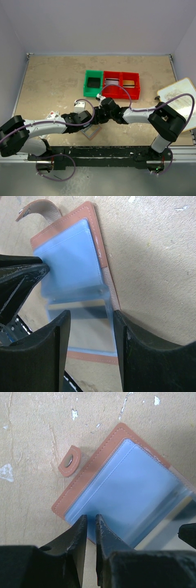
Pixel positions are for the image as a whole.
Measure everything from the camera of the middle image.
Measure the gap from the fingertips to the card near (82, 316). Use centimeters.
3.2 centimeters.
